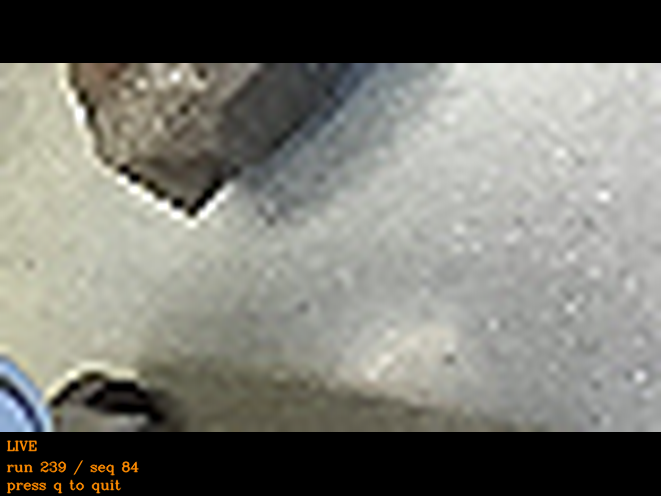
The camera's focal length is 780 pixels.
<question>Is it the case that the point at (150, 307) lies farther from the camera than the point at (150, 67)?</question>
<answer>yes</answer>
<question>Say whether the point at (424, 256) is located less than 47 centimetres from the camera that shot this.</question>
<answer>no</answer>
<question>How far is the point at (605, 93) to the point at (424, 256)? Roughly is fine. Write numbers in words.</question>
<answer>twenty-one centimetres</answer>
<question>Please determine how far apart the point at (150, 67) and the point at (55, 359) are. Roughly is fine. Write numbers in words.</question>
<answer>fifty centimetres</answer>
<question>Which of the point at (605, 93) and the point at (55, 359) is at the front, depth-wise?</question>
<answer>the point at (605, 93)</answer>
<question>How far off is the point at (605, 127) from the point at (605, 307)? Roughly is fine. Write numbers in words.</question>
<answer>fourteen centimetres</answer>
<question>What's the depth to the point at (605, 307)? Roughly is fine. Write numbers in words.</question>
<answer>sixty-three centimetres</answer>
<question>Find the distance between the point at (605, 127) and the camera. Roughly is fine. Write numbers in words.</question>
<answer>sixty-three centimetres</answer>
